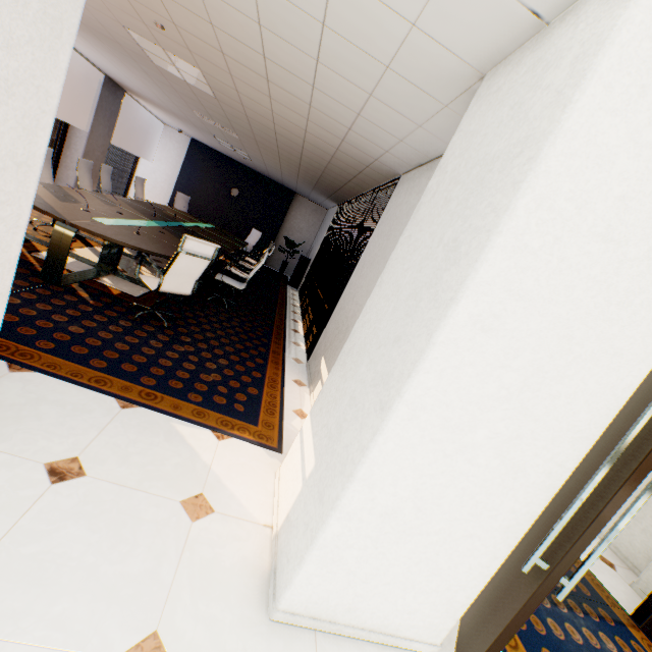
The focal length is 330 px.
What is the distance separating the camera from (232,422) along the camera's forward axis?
287cm

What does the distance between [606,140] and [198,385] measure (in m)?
3.23

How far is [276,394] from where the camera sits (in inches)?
145

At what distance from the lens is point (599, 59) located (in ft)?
3.46

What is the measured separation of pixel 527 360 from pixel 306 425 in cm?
152

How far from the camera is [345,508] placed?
147 centimetres

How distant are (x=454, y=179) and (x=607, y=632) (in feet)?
12.1

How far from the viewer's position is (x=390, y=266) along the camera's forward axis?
2.07m

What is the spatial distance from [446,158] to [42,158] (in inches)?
89.4

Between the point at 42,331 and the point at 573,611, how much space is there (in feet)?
16.4

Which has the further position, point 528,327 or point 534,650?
point 534,650

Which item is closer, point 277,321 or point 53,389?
point 53,389

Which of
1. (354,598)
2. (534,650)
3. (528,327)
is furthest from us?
(534,650)

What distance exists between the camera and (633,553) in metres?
3.80

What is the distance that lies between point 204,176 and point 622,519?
531 inches

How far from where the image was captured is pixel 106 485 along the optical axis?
184 centimetres

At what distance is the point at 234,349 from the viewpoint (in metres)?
4.28

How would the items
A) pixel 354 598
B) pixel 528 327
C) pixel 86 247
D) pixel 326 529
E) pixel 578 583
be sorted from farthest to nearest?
pixel 86 247 > pixel 578 583 > pixel 354 598 > pixel 326 529 > pixel 528 327

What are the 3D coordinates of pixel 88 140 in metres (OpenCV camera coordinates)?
(-5.92, -4.62, 8.11)

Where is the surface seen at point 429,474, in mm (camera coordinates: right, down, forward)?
(464, 665, 1462)

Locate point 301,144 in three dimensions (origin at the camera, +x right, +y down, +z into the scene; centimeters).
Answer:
(-41, -298, 534)

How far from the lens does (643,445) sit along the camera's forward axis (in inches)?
53.0

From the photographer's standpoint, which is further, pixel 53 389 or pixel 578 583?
pixel 578 583
